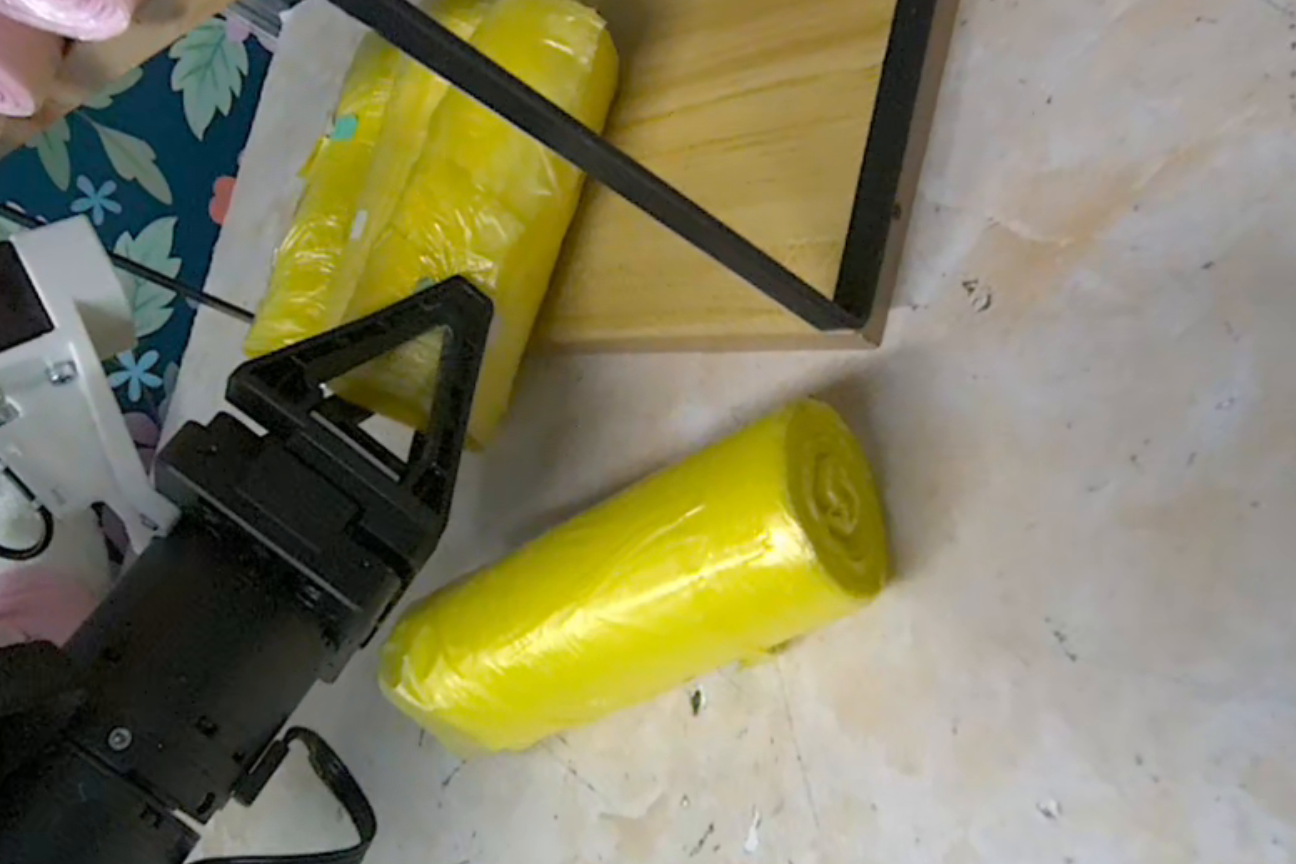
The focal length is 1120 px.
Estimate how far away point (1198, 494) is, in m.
0.23
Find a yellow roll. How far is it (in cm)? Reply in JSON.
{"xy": [739, 551], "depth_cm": 24.9}
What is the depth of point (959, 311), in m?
0.28
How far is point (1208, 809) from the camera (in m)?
0.21
